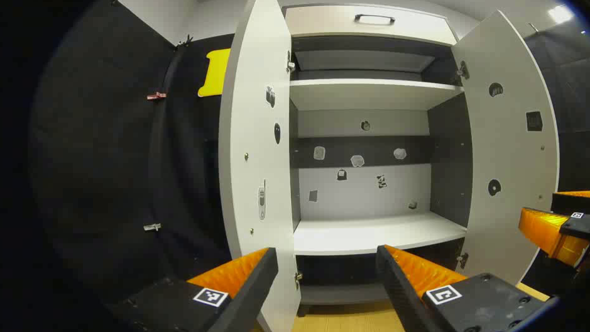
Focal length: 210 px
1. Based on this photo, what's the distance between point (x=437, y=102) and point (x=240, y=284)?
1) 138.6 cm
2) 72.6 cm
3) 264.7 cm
2)
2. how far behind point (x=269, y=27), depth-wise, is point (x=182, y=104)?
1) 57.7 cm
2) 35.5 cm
1)
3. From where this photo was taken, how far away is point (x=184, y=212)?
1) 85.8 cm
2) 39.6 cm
1)
